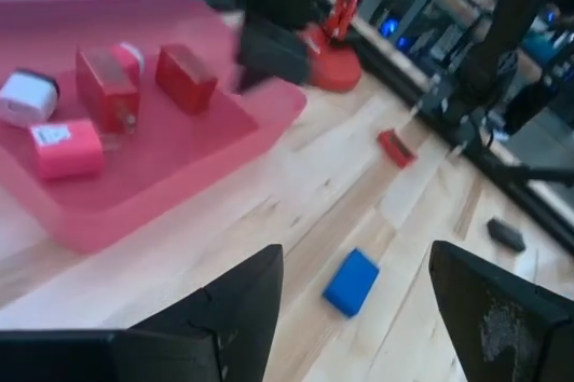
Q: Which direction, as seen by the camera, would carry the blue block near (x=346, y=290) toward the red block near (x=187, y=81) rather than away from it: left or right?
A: left
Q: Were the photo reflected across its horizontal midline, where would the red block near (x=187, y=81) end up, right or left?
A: left
